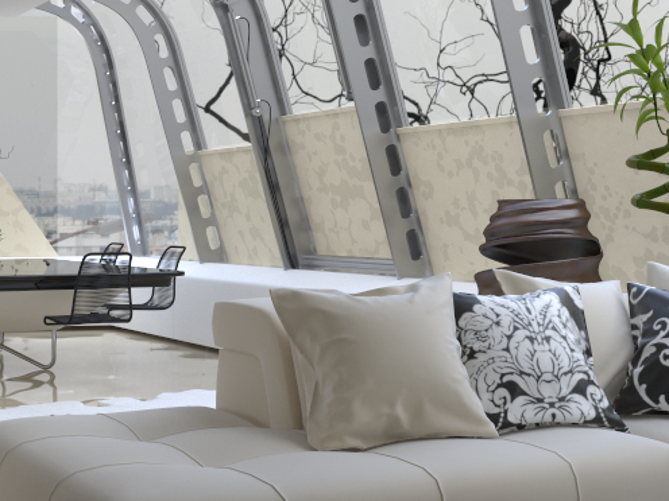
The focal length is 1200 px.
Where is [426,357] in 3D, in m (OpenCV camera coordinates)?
(0.27, 0.32, 3.58)

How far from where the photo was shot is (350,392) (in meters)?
3.51

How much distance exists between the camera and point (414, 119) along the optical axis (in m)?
7.92

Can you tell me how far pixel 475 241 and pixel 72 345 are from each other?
14.3 feet

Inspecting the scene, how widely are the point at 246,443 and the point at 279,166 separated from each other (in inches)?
233

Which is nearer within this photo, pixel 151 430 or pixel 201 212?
pixel 151 430

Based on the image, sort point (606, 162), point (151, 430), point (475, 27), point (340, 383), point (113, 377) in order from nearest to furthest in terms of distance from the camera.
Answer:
point (340, 383) < point (151, 430) < point (606, 162) < point (475, 27) < point (113, 377)

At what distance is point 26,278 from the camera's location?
7.72 metres

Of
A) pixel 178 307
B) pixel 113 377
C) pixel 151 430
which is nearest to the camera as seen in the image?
pixel 151 430

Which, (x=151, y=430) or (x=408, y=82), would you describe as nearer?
(x=151, y=430)

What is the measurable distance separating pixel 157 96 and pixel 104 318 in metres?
3.04

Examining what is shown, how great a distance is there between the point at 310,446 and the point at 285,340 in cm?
45

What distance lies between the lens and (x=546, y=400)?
12.3ft

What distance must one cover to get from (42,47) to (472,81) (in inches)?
225

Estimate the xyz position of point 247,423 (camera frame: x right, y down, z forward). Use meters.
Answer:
(-0.29, 0.57, 3.94)

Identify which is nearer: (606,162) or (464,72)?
(606,162)

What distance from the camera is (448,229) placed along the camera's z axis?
25.9 ft

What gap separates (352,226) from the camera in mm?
8849

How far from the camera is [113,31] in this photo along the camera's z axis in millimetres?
11361

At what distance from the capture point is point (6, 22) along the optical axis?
444 inches

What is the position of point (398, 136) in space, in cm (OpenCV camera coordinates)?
(43, -77, 806)

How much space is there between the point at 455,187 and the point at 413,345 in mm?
4188

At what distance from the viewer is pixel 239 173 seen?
1008 cm
